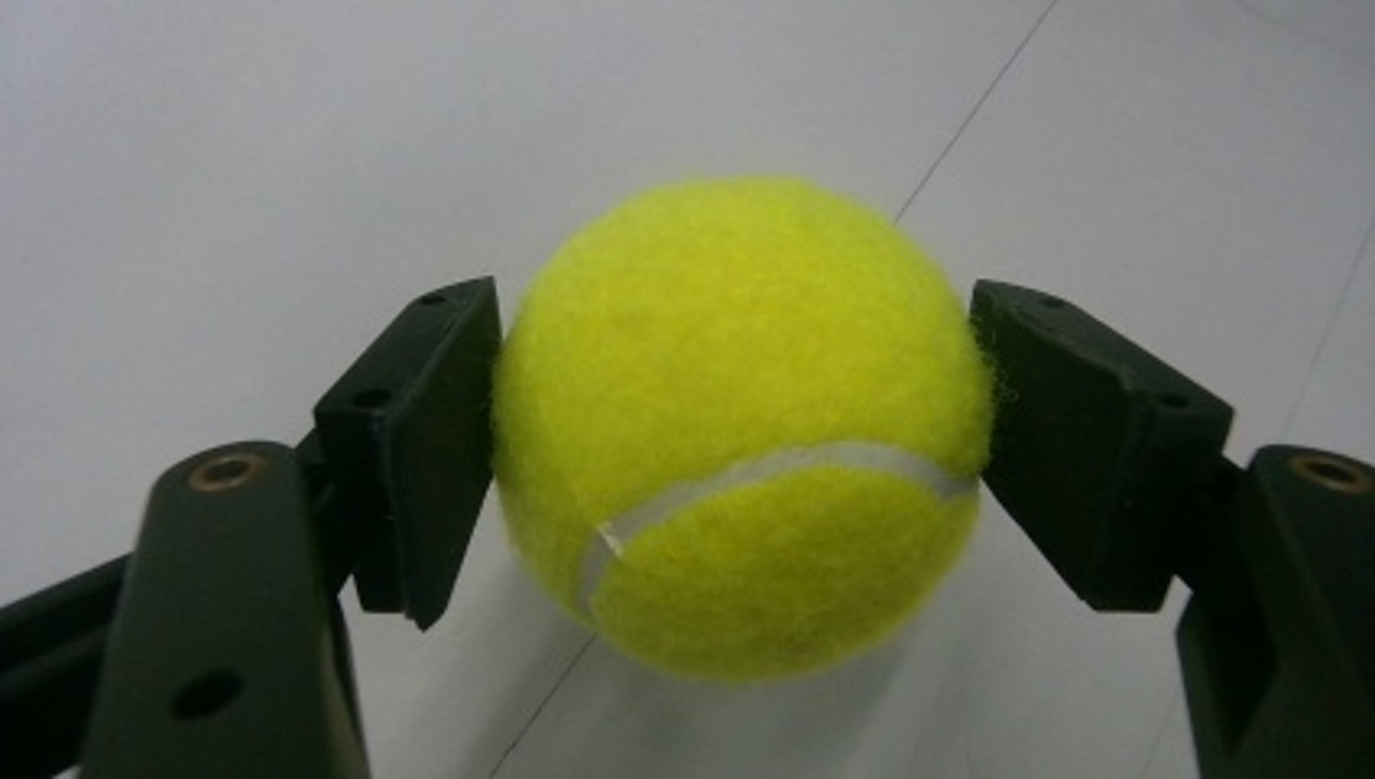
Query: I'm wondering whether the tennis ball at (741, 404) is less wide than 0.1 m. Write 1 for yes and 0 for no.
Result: 1
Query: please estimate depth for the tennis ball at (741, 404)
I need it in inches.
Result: 3.0 in.
